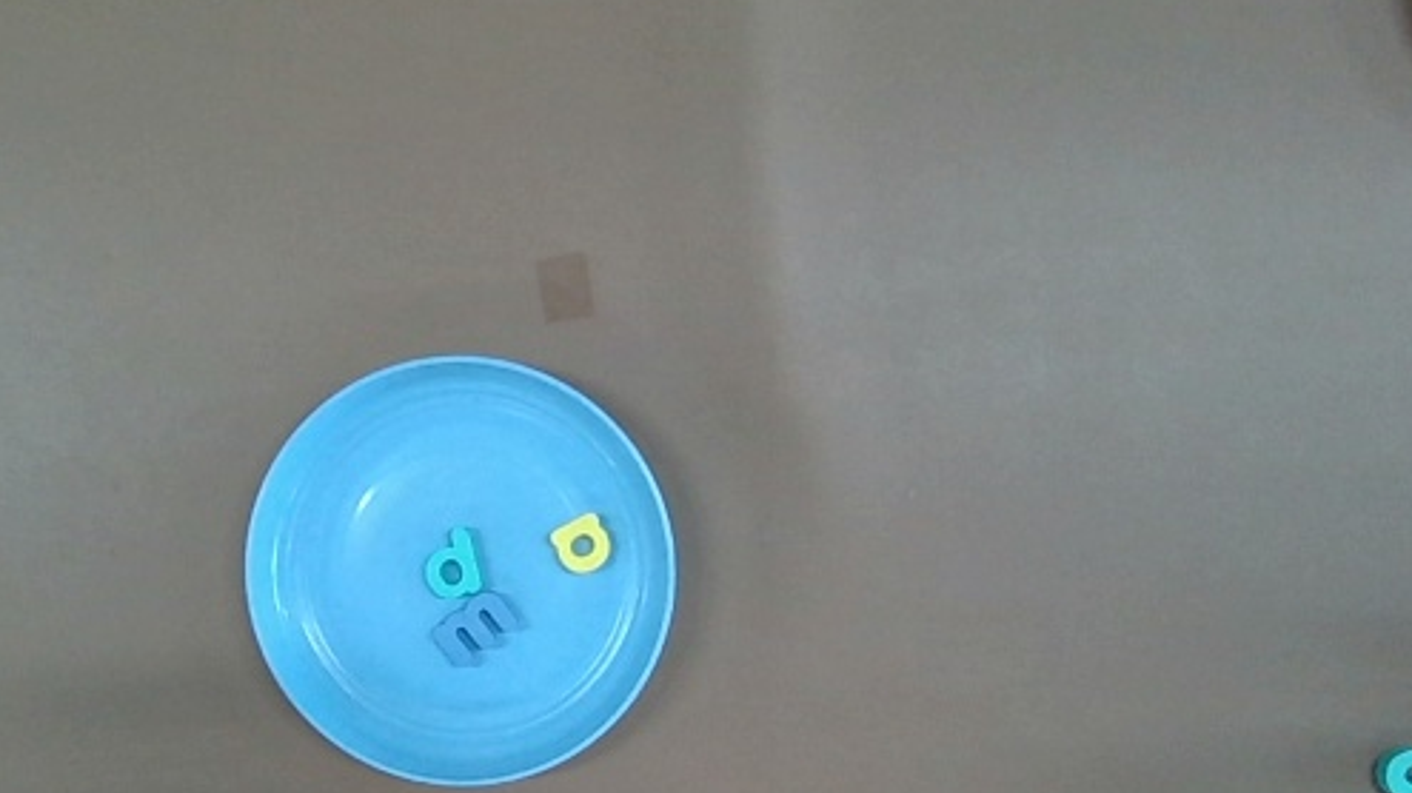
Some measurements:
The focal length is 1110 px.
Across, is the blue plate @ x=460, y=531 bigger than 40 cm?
no
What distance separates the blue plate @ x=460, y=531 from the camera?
52.1 cm
